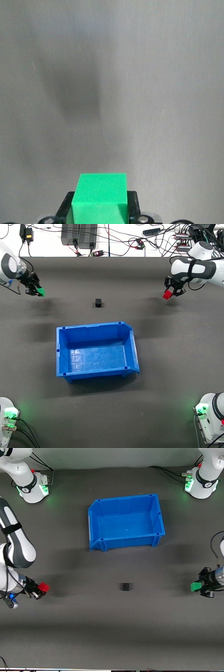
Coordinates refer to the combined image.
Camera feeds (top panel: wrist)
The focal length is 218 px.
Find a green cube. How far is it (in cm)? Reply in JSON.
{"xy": [100, 207], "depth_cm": 13.6}
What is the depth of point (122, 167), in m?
0.25
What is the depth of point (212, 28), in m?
0.19
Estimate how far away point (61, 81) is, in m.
0.21
